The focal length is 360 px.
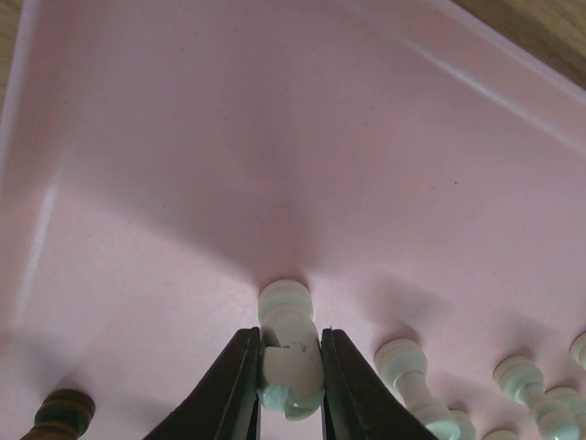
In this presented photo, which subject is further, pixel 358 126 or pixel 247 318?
pixel 247 318

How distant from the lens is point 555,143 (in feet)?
0.327

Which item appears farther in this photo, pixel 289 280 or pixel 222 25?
pixel 289 280

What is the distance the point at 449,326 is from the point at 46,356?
134mm

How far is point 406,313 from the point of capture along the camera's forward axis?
11.9cm

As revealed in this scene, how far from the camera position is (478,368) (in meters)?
0.132

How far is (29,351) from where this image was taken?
112mm

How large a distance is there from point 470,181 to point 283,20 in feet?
0.219

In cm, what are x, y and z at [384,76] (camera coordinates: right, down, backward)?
(2.4, -3.6, -8.9)

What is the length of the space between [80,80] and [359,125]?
69 millimetres

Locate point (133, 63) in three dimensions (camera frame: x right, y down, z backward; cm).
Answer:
(-3.7, -3.7, -8.4)

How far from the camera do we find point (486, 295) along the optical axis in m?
0.119

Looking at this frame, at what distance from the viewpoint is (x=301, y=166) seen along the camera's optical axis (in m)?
0.097

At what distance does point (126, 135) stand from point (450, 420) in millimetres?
115

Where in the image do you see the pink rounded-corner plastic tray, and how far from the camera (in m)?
(275,137), 0.093 m

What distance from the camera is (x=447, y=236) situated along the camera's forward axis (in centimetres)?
10.9

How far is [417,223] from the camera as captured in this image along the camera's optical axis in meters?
0.106
